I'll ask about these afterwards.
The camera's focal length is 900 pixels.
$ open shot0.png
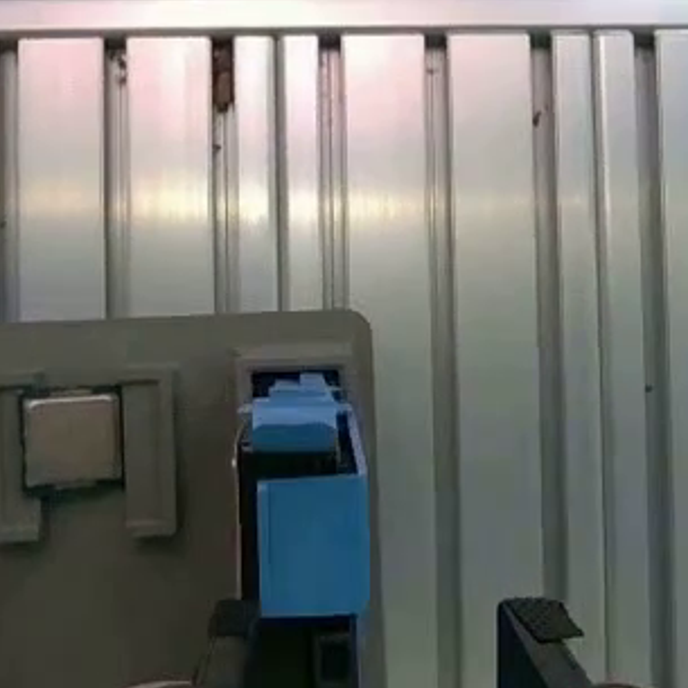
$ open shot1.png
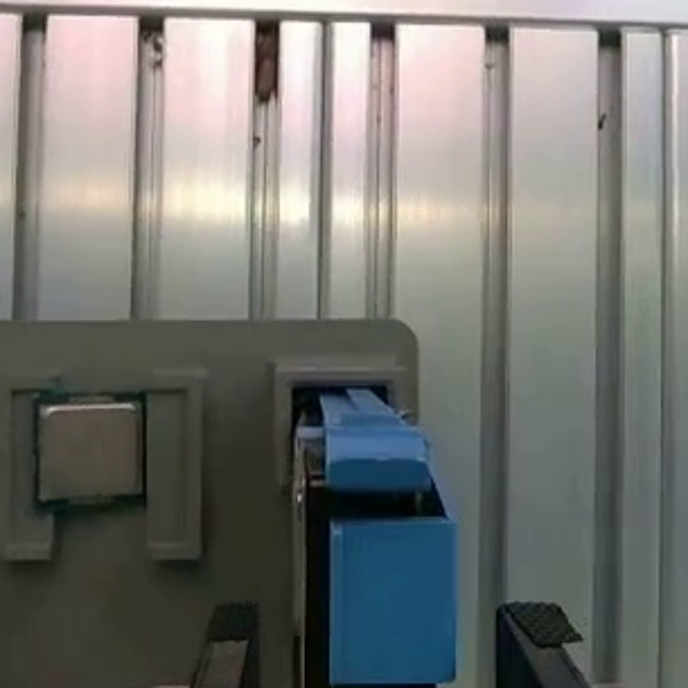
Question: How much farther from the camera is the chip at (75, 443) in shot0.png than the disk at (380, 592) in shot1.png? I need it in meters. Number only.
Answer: 0.17

